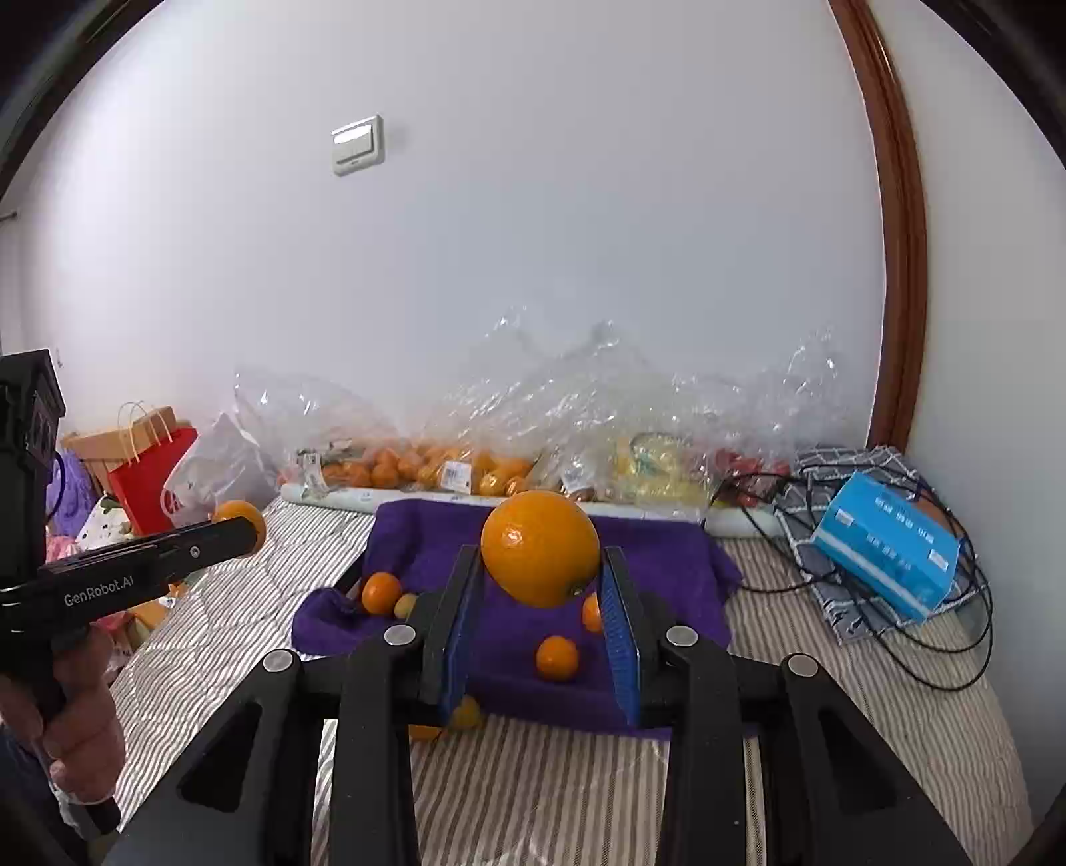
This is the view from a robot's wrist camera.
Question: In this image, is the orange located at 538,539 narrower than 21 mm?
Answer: No.

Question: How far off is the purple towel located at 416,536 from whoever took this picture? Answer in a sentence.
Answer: The purple towel located at 416,536 has a depth from the camera of 437 mm.

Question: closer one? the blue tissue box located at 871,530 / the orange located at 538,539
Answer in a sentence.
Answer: The blue tissue box located at 871,530 and the orange located at 538,539 differ in depth, and the closer of them is the orange.

